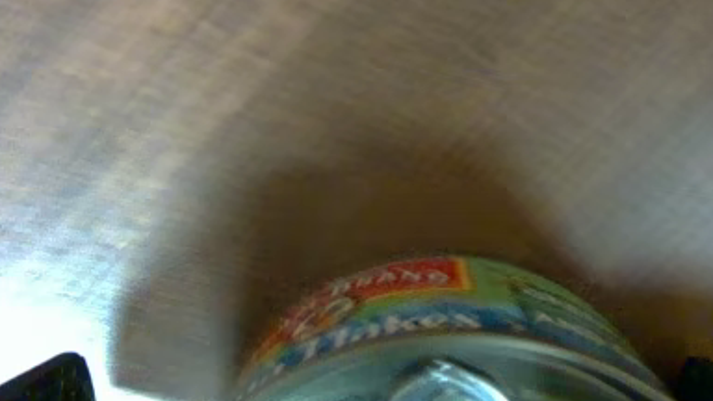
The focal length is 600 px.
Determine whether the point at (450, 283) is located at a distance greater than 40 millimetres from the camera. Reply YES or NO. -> YES
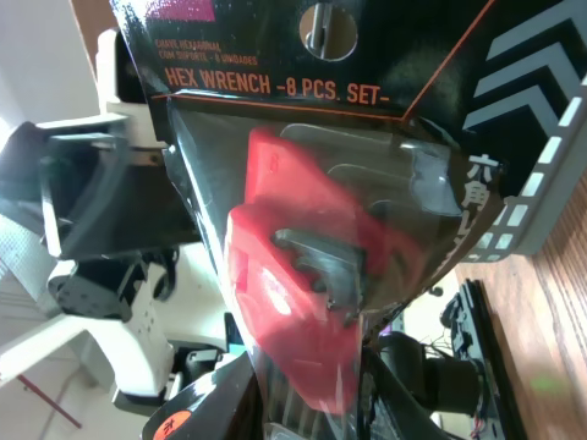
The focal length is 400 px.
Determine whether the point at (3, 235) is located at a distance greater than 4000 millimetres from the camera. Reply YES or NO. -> NO
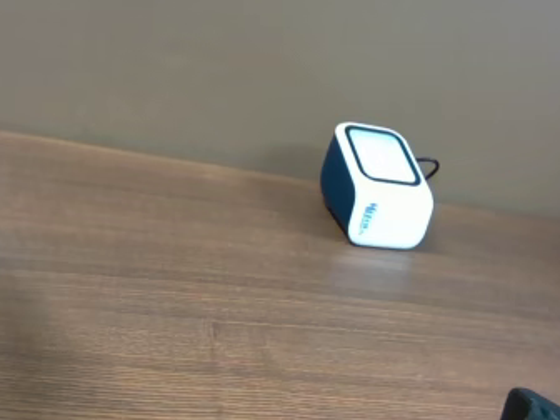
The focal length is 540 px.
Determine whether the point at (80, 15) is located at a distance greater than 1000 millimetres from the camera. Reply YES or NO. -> NO
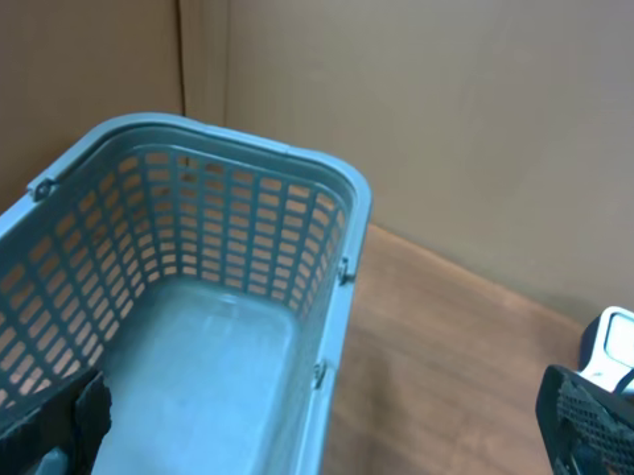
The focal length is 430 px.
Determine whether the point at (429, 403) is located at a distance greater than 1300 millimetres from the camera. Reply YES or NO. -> NO
